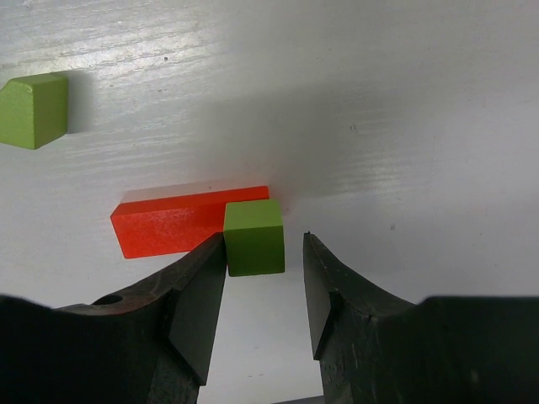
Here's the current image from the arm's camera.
**Question:** Getting the red block at x=162, y=226 to the green curved block at x=32, y=100 means moving it which way on screen, right or left?
1: left
2: right
**Answer:** 1

**Question:** To get to the green curved block at x=32, y=100, what vertical direction in the photo does the green cube at x=253, y=222 need to move in?
1: up
2: down
**Answer:** 1

**Question:** Which side of the image would the green curved block at x=32, y=100 move toward on its way to the green cube at x=253, y=222, the left or the right?
1: right
2: left
**Answer:** 1

**Question:** Which direction on screen, down or up, brings the red block at x=162, y=226 to the green curved block at x=32, y=100?
1: down
2: up
**Answer:** 2

